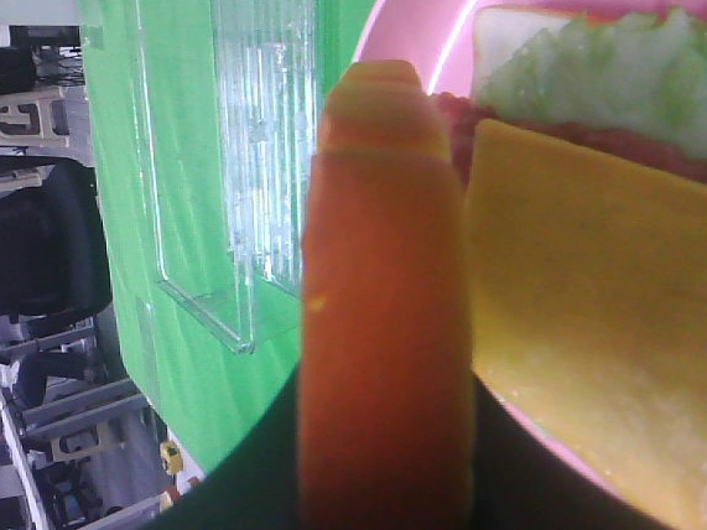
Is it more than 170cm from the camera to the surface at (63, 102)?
Yep.

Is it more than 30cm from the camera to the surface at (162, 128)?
Yep.

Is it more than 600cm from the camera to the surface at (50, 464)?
Nope.

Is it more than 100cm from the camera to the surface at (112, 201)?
Nope.

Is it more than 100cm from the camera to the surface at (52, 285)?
Yep.

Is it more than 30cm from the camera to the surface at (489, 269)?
Nope.

